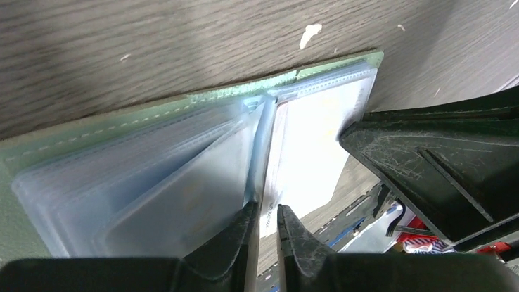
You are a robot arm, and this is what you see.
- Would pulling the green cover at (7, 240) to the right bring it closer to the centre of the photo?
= yes
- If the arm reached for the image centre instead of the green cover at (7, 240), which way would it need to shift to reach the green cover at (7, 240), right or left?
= left
